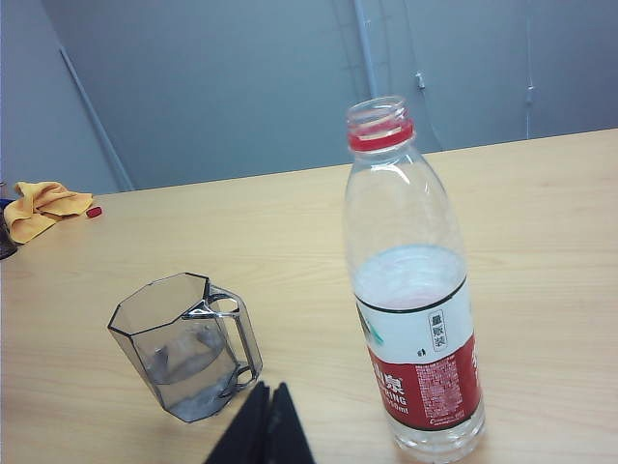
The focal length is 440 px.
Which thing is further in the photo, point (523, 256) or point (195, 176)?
point (195, 176)

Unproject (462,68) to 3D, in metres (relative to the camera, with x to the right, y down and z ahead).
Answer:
(0.578, -0.637, 1.731)

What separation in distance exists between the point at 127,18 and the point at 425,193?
225.4cm

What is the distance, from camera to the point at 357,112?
20.8 centimetres

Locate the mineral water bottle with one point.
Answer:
(416,280)

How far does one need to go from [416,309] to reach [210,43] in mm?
2016

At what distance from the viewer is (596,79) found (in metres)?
1.580

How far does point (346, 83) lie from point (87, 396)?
168.1 centimetres

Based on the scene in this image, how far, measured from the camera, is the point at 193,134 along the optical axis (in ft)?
7.393

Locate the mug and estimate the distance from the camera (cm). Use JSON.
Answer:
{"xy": [186, 346], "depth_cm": 33.3}

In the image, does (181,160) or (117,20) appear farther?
(181,160)

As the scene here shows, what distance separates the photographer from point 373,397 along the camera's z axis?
0.343m

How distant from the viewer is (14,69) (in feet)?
6.651

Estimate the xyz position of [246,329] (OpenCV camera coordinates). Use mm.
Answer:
(-53, 78, 346)

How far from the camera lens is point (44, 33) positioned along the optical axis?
2.167 m

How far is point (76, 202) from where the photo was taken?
1034 millimetres

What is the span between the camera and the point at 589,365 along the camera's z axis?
318mm

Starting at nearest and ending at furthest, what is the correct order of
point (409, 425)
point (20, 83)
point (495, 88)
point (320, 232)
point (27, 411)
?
1. point (409, 425)
2. point (27, 411)
3. point (320, 232)
4. point (495, 88)
5. point (20, 83)

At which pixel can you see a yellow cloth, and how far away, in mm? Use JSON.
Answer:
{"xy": [42, 208], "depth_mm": 993}

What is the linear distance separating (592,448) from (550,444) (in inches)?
0.91
